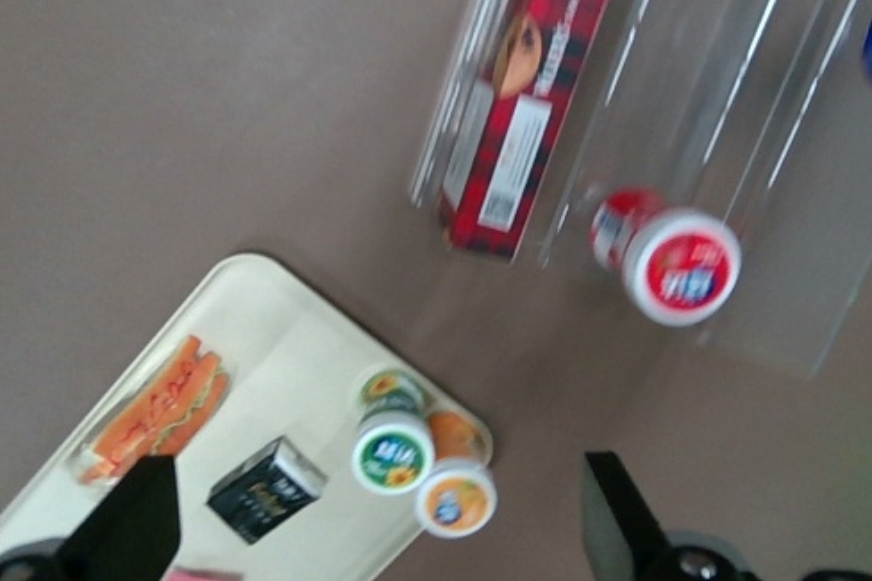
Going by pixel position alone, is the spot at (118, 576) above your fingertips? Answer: no
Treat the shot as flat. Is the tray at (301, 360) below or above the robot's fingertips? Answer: above
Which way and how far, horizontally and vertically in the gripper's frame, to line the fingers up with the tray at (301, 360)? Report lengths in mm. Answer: 90 to the left, 99 down
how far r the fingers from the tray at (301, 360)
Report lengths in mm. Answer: 385
